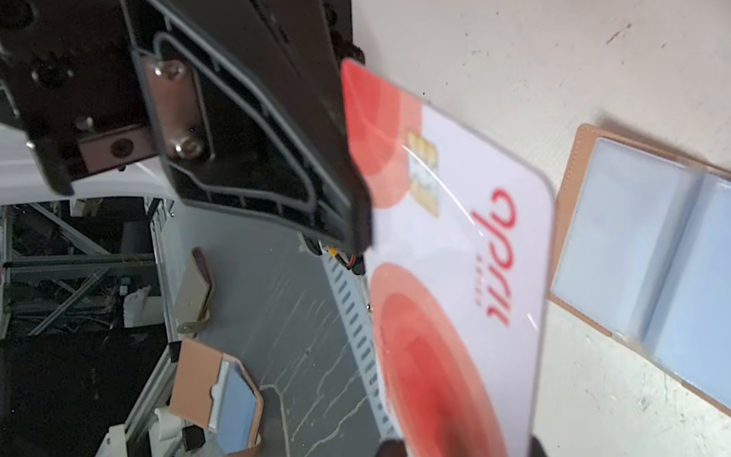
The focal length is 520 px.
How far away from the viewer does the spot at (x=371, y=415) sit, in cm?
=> 47.9 cm.
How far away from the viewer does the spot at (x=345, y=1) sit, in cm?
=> 17.7 cm.
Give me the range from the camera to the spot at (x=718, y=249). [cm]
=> 22.9 cm.
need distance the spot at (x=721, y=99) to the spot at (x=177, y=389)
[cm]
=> 69.6 cm.
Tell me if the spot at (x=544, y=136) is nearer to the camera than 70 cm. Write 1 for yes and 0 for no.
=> 1
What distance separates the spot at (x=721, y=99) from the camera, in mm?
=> 233 mm.
